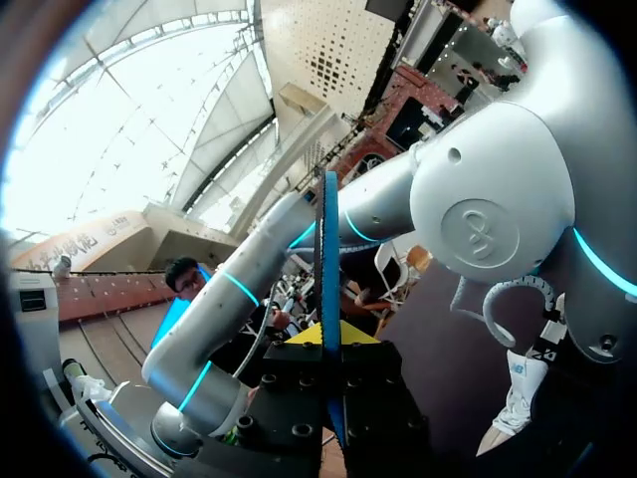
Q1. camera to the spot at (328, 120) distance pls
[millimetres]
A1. 6806

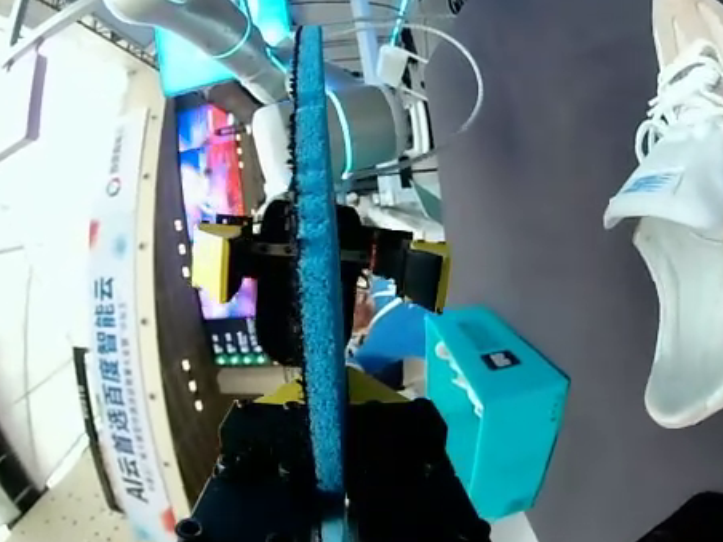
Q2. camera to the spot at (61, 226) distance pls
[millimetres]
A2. 4007

